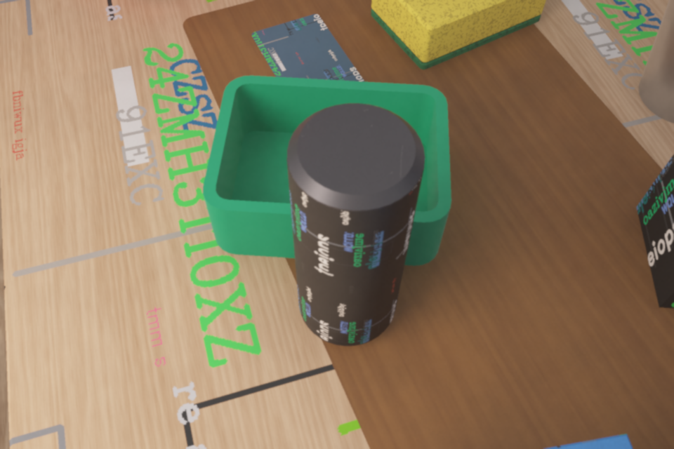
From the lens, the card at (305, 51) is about 466 millimetres away.
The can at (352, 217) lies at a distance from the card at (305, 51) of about 261 millimetres.
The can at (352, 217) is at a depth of 238 millimetres.
